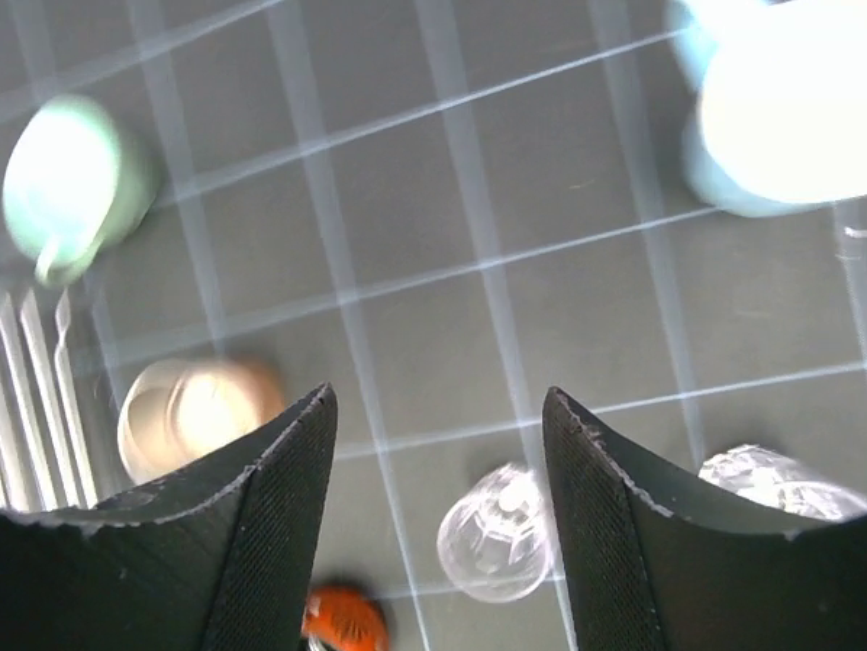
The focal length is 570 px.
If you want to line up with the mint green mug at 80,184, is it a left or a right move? left
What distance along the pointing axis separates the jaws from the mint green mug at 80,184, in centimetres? about 26.7 cm
